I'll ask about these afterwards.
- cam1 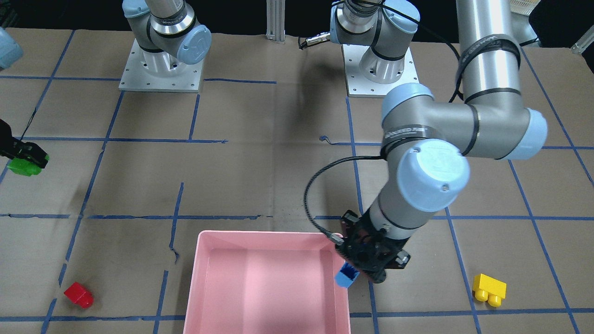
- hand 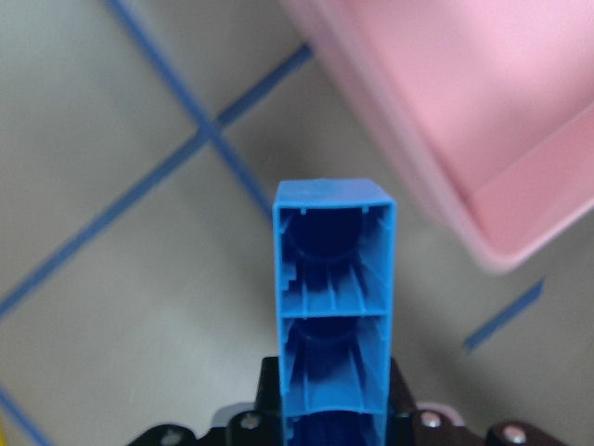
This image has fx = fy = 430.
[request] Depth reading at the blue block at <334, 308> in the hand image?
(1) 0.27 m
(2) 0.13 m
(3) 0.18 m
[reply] 2
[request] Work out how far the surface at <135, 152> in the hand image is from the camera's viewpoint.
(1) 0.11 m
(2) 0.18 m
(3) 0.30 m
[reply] 3
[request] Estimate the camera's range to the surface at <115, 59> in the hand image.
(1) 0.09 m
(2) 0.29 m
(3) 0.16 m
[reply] 2
